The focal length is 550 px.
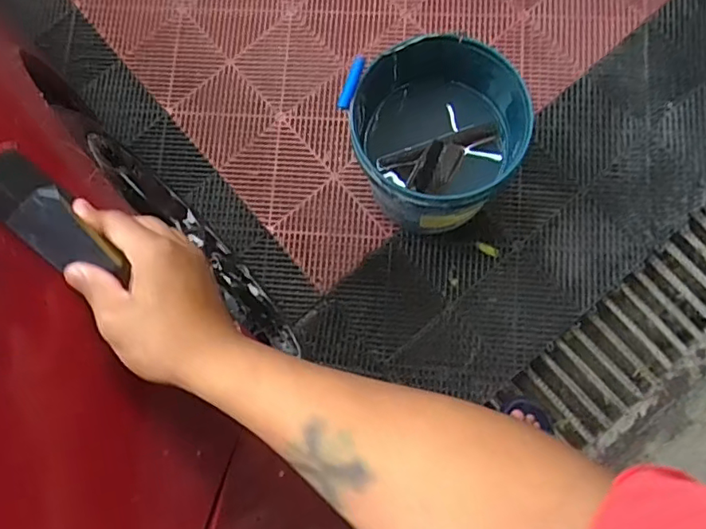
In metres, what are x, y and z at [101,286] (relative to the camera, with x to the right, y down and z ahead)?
(-0.174, 0.015, 0.381)

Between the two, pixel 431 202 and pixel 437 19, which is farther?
pixel 437 19

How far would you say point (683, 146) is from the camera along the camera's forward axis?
131.8 centimetres

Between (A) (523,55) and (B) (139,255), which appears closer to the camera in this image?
(B) (139,255)

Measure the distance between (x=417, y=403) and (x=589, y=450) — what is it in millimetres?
1046

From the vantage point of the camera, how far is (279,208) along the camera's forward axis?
51.34 inches

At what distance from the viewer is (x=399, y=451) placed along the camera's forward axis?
294 mm

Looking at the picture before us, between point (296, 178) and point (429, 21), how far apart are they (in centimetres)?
54.0

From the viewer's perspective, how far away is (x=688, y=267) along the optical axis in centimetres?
129.2

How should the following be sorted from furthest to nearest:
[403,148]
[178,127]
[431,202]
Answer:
1. [178,127]
2. [403,148]
3. [431,202]

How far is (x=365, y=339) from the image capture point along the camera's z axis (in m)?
1.220

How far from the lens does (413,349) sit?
1.216m

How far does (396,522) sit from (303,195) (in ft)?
3.521

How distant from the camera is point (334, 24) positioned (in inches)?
56.27

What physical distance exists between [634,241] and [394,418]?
115.2 cm

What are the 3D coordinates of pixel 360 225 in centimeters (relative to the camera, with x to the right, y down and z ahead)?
(1.8, -9.0, 128.9)

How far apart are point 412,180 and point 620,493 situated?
900 millimetres

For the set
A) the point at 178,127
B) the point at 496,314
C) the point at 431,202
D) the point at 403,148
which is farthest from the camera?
the point at 178,127

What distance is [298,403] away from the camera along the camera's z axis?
0.324 metres

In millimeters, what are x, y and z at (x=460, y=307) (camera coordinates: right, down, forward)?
(243, 98, 1238)

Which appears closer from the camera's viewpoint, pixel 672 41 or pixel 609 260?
pixel 609 260

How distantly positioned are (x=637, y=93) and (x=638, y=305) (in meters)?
0.523

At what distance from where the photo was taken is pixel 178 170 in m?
1.348
